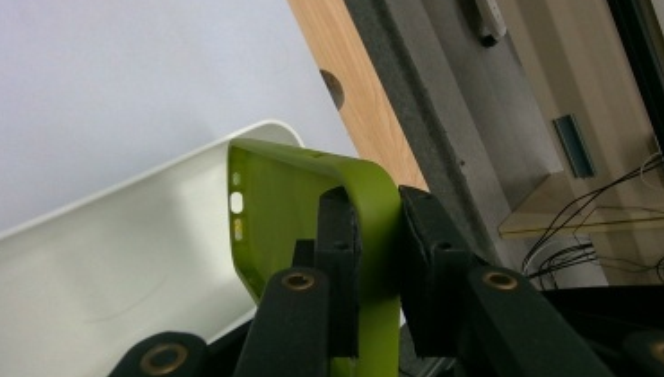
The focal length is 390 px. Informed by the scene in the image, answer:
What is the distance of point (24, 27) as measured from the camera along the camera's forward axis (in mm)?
263

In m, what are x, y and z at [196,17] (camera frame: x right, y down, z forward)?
(-0.114, -0.145, 0.333)

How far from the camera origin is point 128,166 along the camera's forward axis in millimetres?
282

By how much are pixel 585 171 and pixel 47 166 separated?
1.38m

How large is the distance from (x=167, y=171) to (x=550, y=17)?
4.039 feet

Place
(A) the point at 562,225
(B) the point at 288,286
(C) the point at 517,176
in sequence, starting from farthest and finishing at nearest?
(C) the point at 517,176, (A) the point at 562,225, (B) the point at 288,286

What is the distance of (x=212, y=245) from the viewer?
0.996ft

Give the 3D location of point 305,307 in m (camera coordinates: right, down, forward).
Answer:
(-0.004, 0.020, 0.064)

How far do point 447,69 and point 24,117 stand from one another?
1.51 m

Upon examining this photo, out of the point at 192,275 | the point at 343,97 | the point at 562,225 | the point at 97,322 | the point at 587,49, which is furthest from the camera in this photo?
the point at 562,225

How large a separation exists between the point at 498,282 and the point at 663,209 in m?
1.37

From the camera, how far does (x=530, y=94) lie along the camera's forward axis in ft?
6.17

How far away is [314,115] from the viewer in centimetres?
38.2

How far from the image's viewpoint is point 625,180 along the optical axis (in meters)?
1.13

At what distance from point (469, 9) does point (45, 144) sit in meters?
1.82

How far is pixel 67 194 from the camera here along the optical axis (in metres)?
0.26

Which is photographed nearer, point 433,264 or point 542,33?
point 433,264

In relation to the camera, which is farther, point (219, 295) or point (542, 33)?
point (542, 33)

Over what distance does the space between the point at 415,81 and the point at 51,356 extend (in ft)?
4.48

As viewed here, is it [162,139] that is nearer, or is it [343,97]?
[162,139]

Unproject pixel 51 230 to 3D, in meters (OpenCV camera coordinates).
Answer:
(-0.178, 0.027, 0.248)

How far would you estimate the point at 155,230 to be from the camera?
282 mm

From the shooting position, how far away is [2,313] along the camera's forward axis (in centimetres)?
22.8
